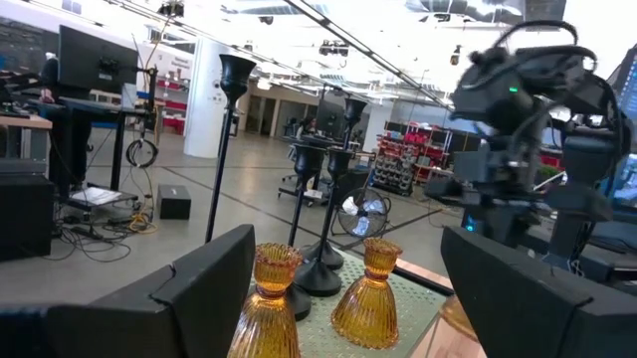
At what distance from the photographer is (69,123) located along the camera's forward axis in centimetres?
261.8

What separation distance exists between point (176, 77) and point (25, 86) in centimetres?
320.3

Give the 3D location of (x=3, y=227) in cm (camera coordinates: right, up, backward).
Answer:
(-186.5, -26.6, -187.4)

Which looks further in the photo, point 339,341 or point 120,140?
point 120,140

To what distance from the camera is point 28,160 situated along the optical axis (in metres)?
2.105

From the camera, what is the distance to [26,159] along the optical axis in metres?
2.106

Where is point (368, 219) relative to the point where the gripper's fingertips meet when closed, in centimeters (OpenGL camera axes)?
(51.1, -39.1, -344.1)

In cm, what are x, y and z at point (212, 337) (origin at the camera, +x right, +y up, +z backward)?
(-2.6, -3.7, -7.6)

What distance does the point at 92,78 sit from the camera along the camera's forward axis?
2521 millimetres

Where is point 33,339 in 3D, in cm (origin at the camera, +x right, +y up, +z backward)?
(-3.2, -1.8, -3.6)

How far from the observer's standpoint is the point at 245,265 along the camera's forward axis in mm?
96

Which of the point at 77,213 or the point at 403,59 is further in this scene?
the point at 403,59

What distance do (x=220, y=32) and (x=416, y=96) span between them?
341.6 cm

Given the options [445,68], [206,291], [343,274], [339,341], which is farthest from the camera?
[445,68]

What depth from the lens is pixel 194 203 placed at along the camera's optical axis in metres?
3.618

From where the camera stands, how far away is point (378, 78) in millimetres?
5497

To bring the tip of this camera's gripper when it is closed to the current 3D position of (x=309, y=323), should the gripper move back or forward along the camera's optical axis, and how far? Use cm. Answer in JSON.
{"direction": "forward", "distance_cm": 20.0}

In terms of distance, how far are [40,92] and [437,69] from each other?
4939mm

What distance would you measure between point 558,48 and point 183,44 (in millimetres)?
5916

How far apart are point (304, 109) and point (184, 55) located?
2.198m

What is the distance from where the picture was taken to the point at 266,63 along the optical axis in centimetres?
563.4

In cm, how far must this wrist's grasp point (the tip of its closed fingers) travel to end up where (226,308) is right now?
4.6

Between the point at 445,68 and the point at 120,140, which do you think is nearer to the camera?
the point at 120,140

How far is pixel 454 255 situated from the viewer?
99 millimetres

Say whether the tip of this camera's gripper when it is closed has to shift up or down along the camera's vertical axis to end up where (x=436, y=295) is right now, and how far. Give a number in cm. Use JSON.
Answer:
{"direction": "down", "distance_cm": 13.1}

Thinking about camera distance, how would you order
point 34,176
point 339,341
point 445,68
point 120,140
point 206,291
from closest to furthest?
point 206,291 < point 339,341 < point 34,176 < point 120,140 < point 445,68

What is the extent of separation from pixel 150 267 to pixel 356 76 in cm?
450.6
